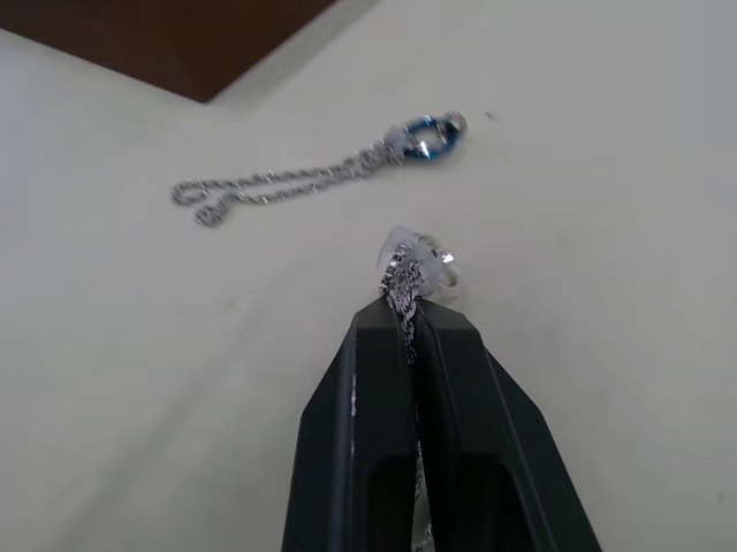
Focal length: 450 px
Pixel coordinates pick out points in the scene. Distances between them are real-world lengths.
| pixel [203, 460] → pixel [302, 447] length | 52 mm. |
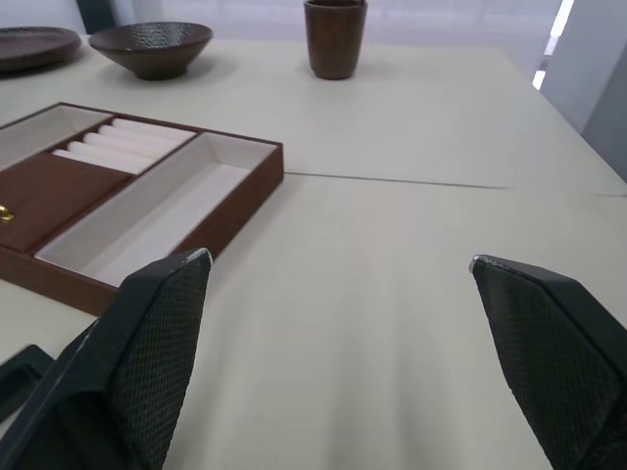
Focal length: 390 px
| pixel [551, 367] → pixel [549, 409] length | 8 mm. |
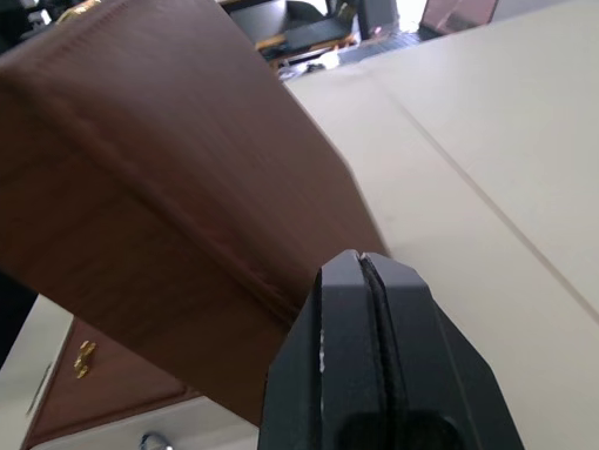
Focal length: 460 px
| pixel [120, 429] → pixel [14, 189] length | 185 mm. |
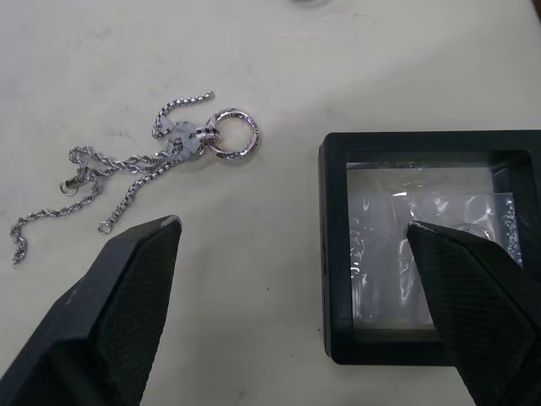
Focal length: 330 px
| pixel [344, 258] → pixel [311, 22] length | 94 mm. |
